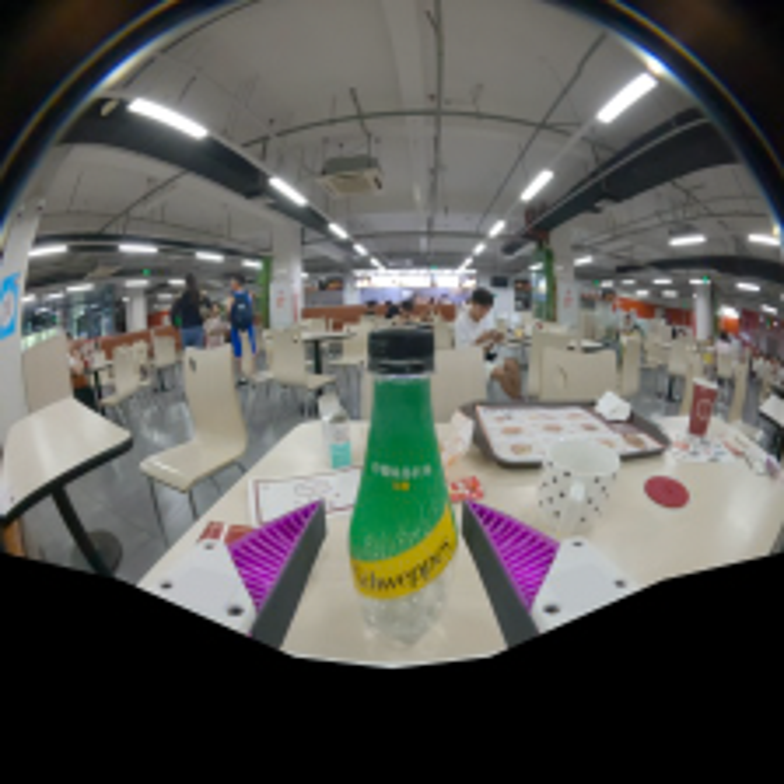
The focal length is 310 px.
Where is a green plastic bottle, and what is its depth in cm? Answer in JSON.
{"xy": [404, 533], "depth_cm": 13.5}
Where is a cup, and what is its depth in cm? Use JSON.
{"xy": [579, 495], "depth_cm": 23.9}
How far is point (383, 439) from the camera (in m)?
0.139
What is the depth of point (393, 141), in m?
3.286
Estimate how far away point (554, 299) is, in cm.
565.8
